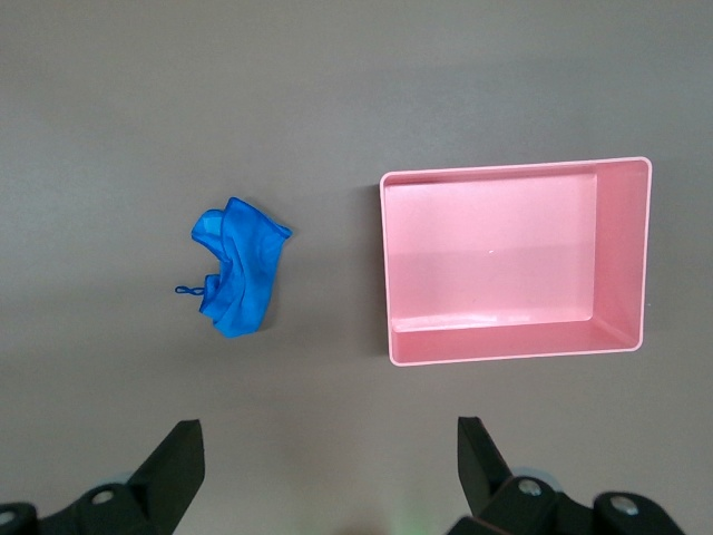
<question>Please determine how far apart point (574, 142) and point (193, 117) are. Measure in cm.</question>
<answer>52.5 centimetres</answer>
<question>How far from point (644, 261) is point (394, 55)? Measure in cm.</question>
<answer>40.9 centimetres</answer>
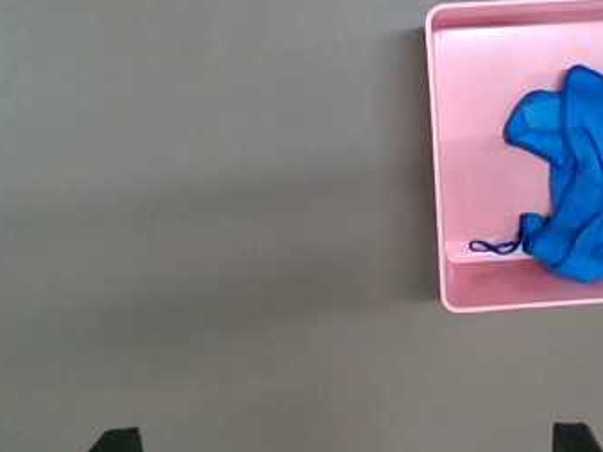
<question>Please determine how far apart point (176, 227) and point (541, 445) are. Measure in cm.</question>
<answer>41.3 centimetres</answer>
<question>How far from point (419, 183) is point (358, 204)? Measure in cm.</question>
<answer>5.9 centimetres</answer>
